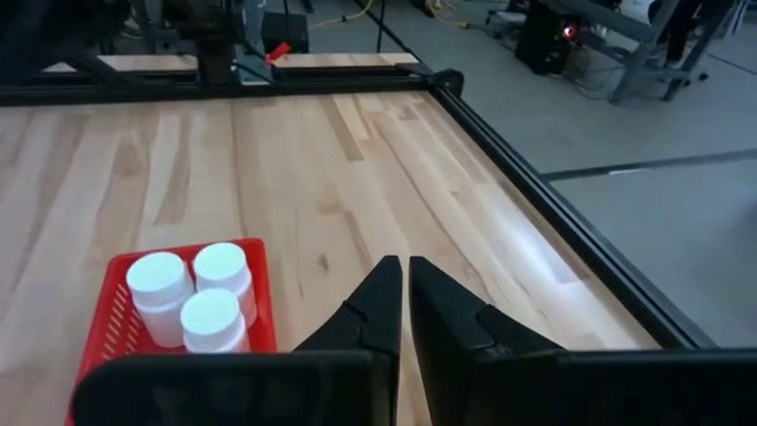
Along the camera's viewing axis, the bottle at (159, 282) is 26 centimetres out.
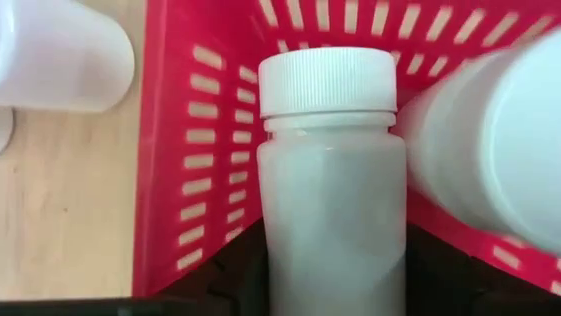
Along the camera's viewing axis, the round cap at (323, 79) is 7 centimetres out.
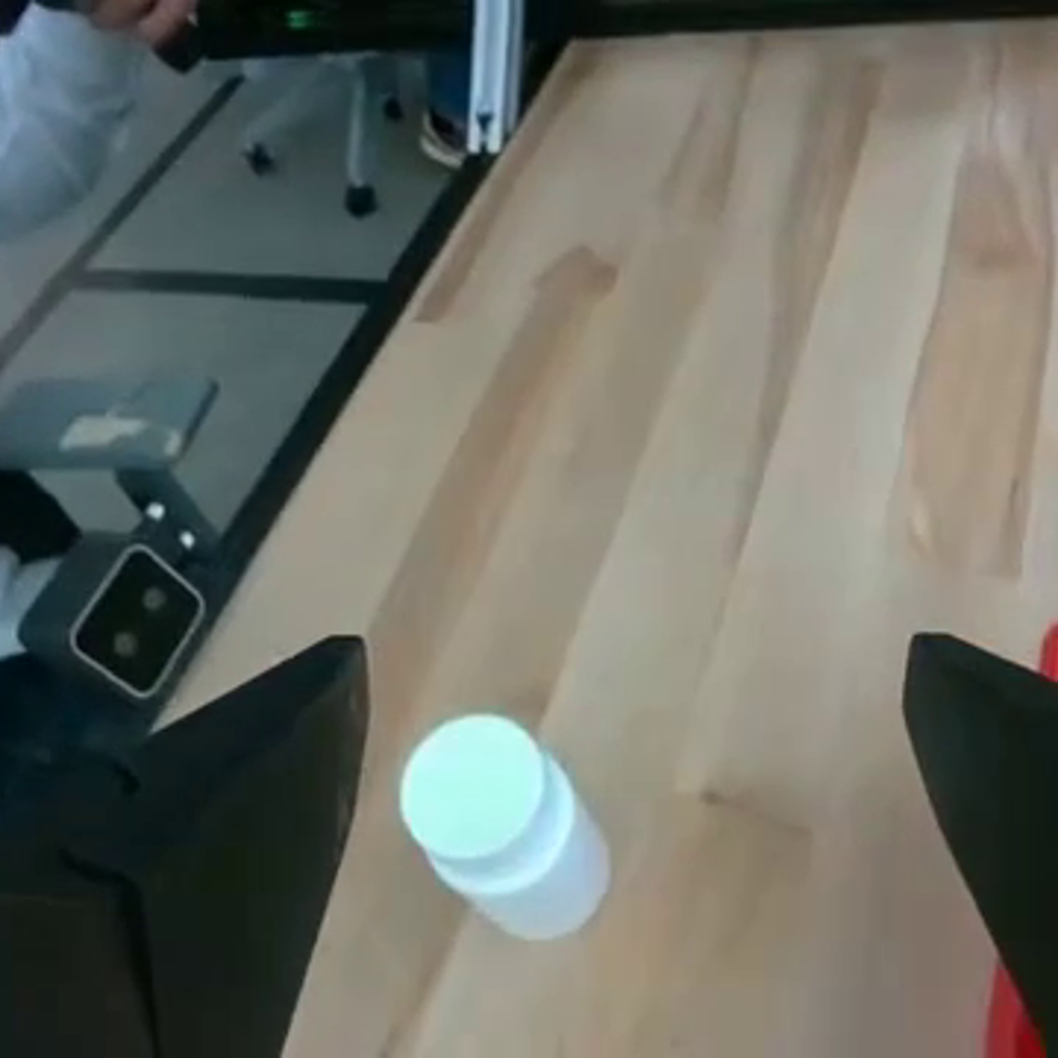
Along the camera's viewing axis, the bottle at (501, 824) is 22 centimetres out.
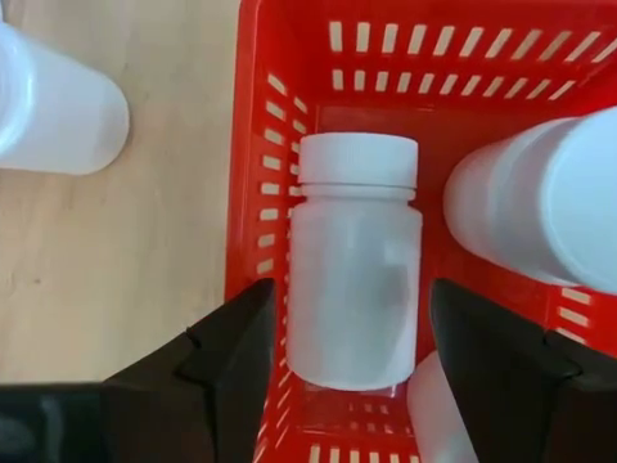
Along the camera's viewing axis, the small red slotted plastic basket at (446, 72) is 13 centimetres out.
